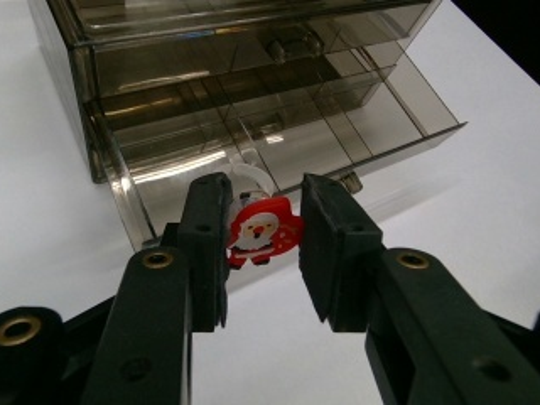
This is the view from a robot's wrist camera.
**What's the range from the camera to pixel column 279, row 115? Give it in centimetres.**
25.9 cm

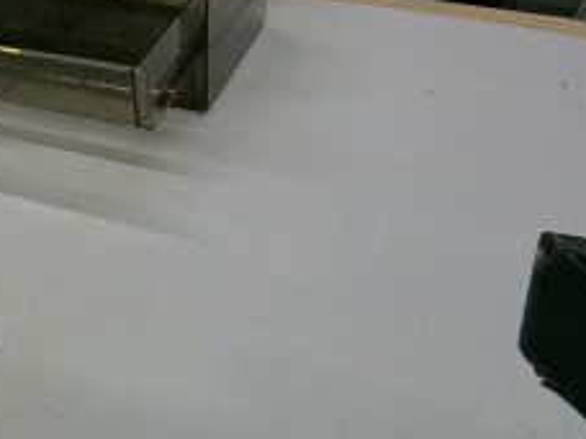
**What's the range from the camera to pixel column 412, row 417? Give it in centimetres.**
18.0 cm

